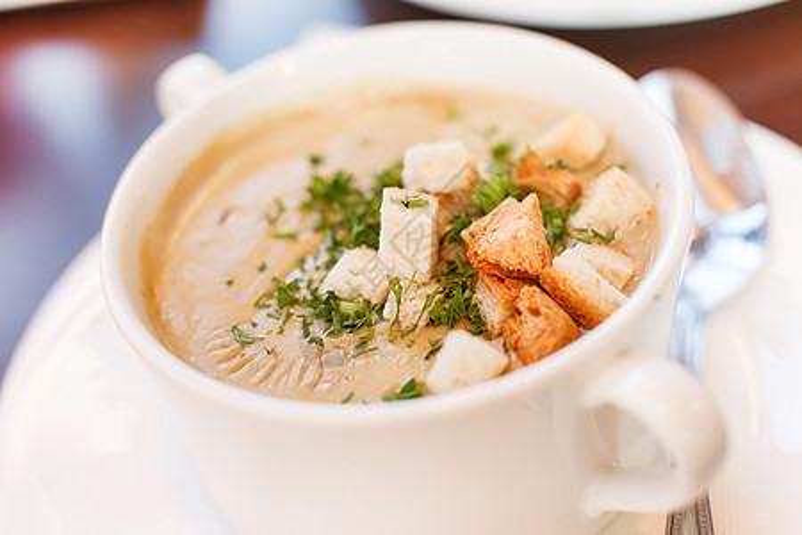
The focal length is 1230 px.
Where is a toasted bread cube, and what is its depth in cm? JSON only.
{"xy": [409, 232], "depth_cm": 24.5}
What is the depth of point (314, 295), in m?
0.257
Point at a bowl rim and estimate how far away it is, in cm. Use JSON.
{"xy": [426, 402], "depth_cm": 20.3}
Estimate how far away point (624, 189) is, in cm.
25.4
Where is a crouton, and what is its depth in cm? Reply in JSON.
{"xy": [587, 284], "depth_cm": 22.8}
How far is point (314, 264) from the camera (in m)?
0.268
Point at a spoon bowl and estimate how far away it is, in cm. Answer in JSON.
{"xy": [715, 186], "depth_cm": 30.8}
